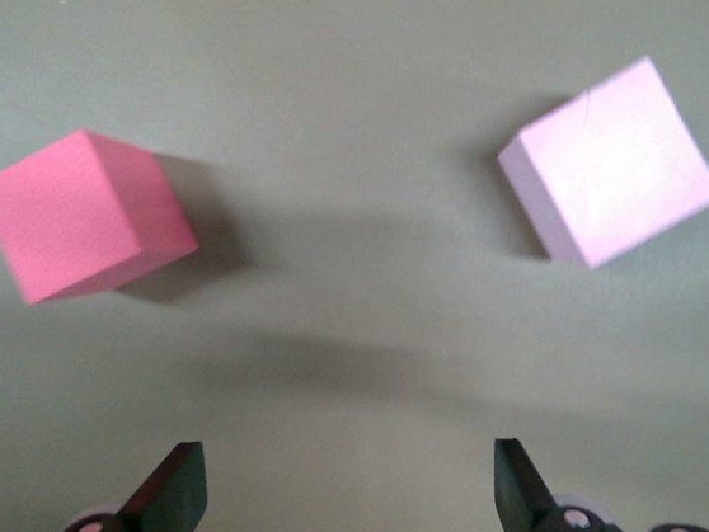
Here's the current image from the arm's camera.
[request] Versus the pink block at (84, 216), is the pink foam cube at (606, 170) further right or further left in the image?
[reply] right
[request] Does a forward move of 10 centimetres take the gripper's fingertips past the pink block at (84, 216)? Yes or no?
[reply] yes
